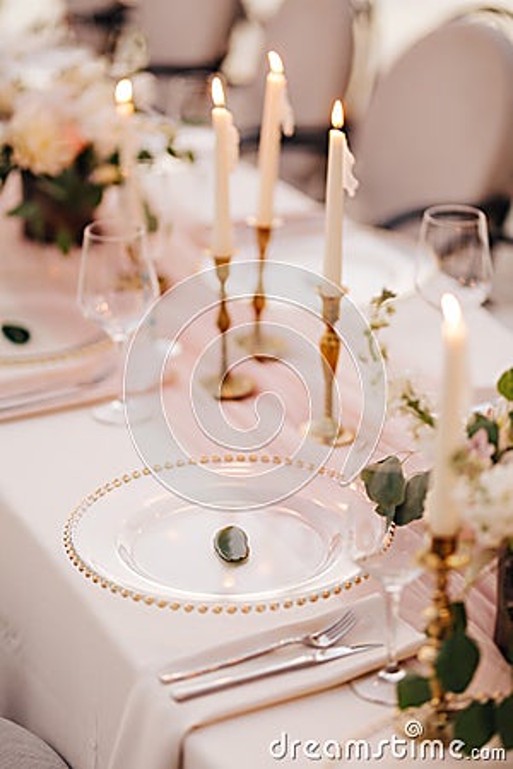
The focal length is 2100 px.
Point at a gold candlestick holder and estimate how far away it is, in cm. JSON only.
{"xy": [438, 629], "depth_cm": 169.5}
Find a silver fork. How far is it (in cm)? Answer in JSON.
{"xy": [303, 639], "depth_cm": 190.4}
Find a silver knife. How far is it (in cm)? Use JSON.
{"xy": [265, 672], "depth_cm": 186.6}
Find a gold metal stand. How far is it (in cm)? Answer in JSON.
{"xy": [329, 366], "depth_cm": 225.3}
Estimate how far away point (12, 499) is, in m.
2.19
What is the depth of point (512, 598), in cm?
186.0
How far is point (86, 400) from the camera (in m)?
2.41
